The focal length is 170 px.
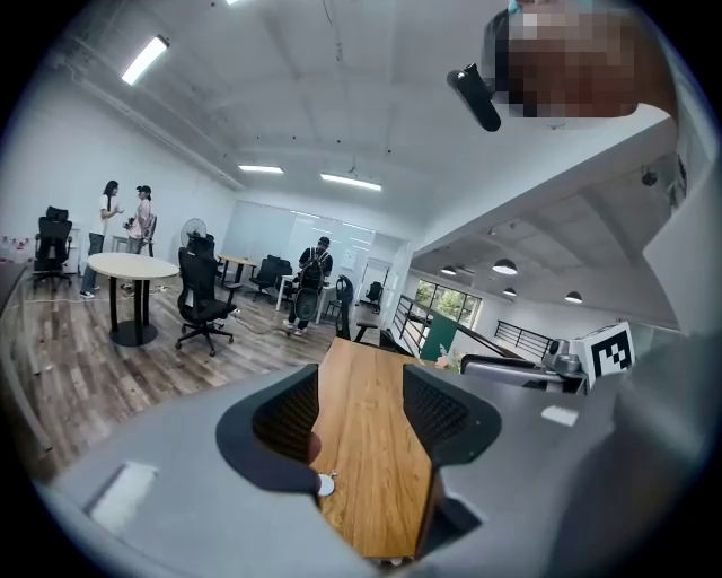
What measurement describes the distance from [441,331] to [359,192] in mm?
3788

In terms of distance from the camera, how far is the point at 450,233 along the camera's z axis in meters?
2.275

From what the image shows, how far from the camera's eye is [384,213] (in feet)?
13.344

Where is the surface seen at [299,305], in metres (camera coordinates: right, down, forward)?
(-0.975, 0.327, 2.452)

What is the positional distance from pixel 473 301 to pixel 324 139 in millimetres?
7638

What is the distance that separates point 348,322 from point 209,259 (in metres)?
1.338

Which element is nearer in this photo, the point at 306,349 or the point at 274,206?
the point at 306,349

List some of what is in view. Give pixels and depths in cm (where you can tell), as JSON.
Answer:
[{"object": "dark railing", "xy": [520, 334], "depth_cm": 523.1}, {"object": "round white table", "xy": [132, 268]}]

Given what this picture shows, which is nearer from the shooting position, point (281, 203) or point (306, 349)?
point (306, 349)

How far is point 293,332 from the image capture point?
2.546 m

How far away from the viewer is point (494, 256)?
213.09 inches

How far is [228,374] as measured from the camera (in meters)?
1.197

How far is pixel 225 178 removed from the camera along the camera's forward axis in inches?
130.87

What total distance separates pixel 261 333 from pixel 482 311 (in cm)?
782.6

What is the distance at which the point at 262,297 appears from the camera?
369.2 cm

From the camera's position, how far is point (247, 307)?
284.5 centimetres

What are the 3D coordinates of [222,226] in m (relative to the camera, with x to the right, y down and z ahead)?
(-4.071, -1.649, 3.928)

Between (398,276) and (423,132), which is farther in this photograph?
(398,276)
